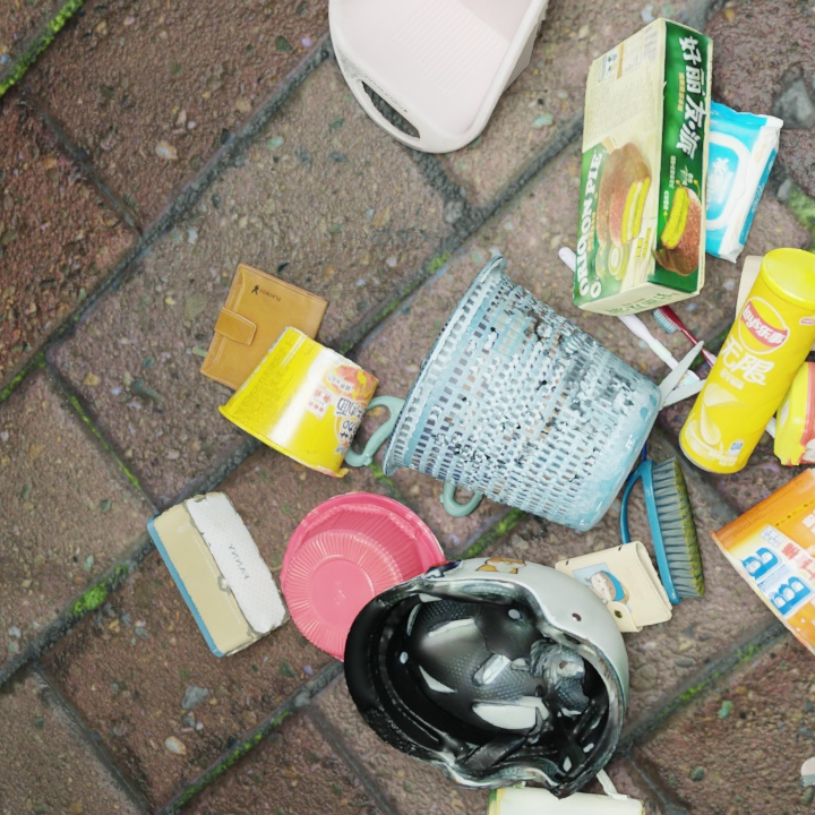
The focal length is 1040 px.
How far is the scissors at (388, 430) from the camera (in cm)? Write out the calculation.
Edges: (348, 448), (475, 509)
Actual span across the view: about 14.7 cm
Span in the image = sqrt((475 - 348)^2 + (509 - 448)^2) = 141 px
Depth = focal length * actual span / span in the image = 1040 * 14.7 / 141 = 108.4 cm
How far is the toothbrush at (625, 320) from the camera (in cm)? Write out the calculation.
Edges: (558, 250), (692, 383)
Actual span across the view: about 18.4 cm
Span in the image = sqrt((692 - 558)^2 + (383 - 250)^2) = 189 px
Depth = focal length * actual span / span in the image = 1040 * 18.4 / 189 = 101.2 cm
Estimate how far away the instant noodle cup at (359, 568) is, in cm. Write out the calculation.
Edges: (297, 628), (417, 514)
Actual span across the view: about 17.4 cm
Span in the image = sqrt((417 - 297)^2 + (628 - 514)^2) = 166 px
Depth = focal length * actual span / span in the image = 1040 * 17.4 / 166 = 109.0 cm
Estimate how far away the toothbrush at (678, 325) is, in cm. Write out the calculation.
Edges: (657, 308), (776, 429)
Actual span across the view: about 16.3 cm
Span in the image = sqrt((776 - 657)^2 + (429 - 308)^2) = 170 px
Depth = focal length * actual span / span in the image = 1040 * 16.3 / 170 = 99.7 cm
